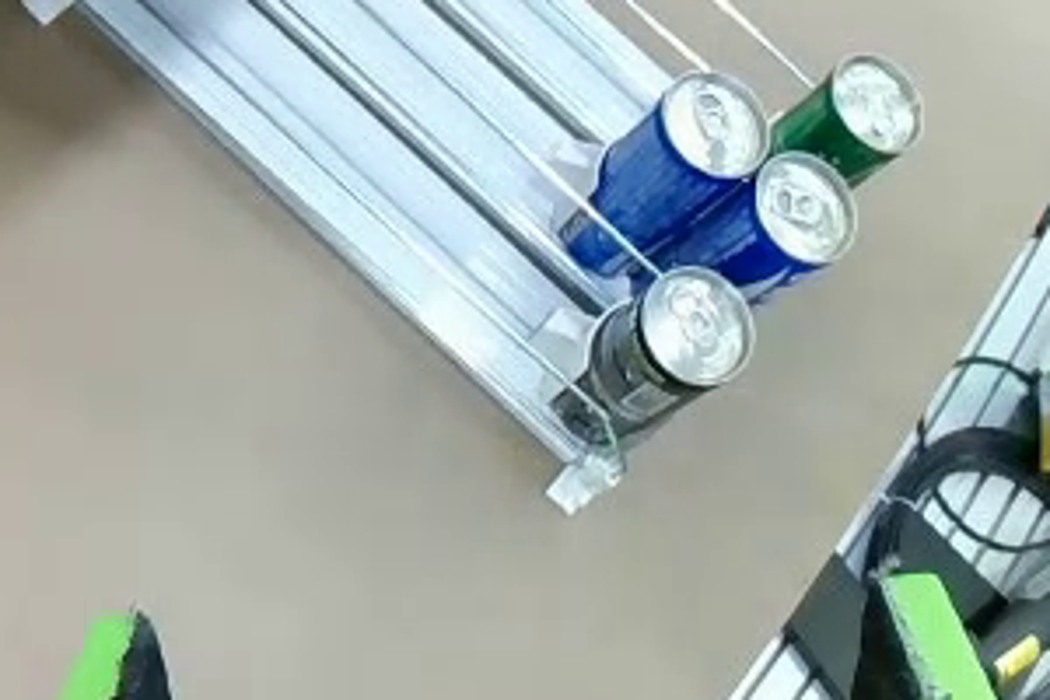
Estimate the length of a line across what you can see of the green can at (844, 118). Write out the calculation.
True size ≈ 4.7 cm
Endpoints: (817, 89), (886, 163)
Size in pixels = √((886 - 817)² + (163 - 89)²) = 101 px
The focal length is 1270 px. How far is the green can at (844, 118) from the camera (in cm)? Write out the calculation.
Distance from the camera = focal length · true size / size in pixels = 1270 · 4.7 / 101 = 59.1 cm
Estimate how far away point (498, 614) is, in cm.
58.7
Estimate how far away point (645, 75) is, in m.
0.701
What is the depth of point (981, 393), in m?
0.880
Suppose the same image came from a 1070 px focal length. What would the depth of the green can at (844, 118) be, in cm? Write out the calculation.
Distance from the camera = focal length · true size / size in pixels = 1070 · 4.7 / 101 = 49.8 cm
